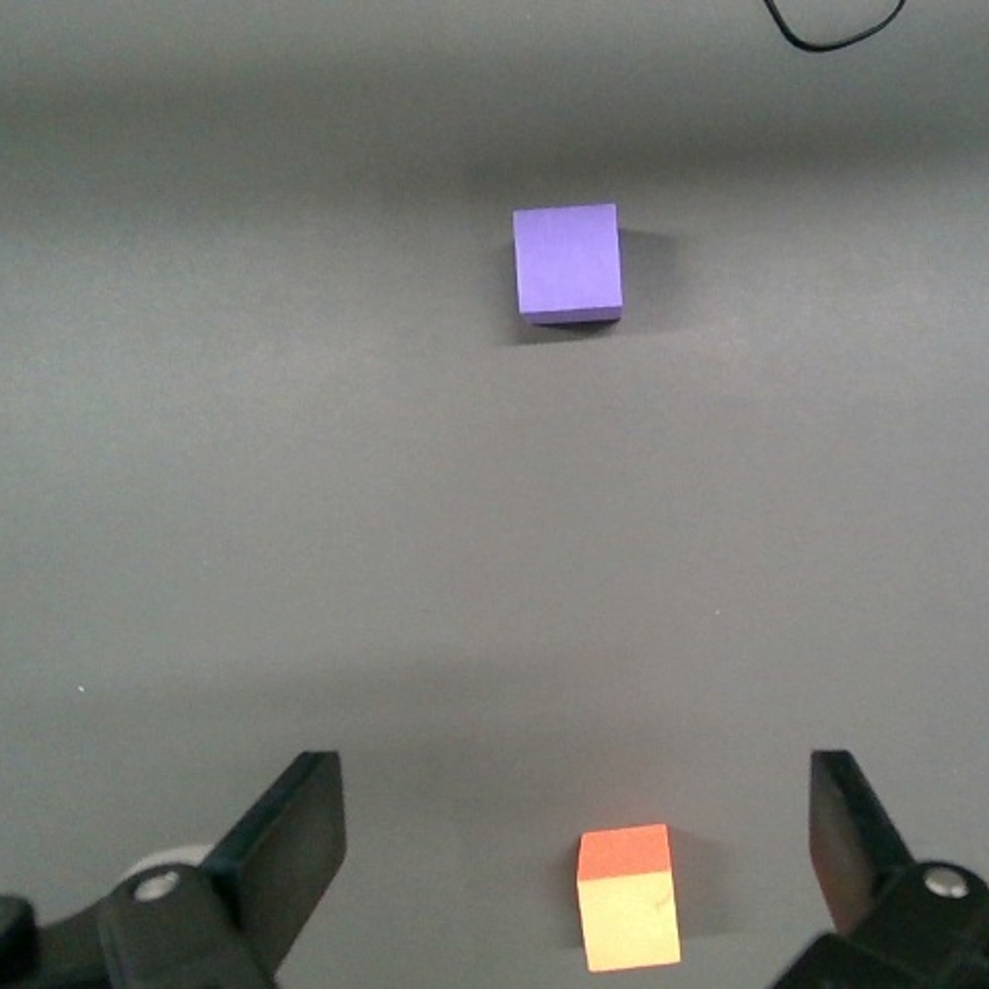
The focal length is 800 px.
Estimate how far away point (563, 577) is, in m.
0.55
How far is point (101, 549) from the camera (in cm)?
55.1
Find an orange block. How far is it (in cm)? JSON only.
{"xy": [623, 874], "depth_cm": 51.0}
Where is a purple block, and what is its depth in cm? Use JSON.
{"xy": [569, 256], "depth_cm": 46.9}
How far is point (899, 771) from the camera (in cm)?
55.5
